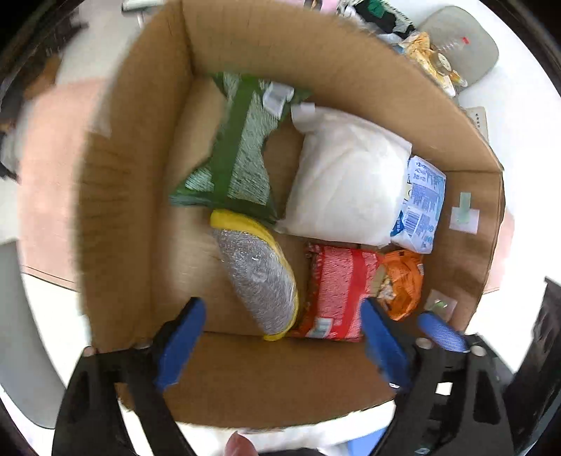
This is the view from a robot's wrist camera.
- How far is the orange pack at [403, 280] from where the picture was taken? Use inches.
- 7.9 in
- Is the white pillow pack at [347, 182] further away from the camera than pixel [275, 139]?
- no
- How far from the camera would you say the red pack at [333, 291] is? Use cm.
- 18.6 cm
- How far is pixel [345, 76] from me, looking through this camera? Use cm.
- 12.5 cm
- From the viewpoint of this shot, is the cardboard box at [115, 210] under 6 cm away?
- no
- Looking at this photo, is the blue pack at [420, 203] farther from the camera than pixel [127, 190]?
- yes
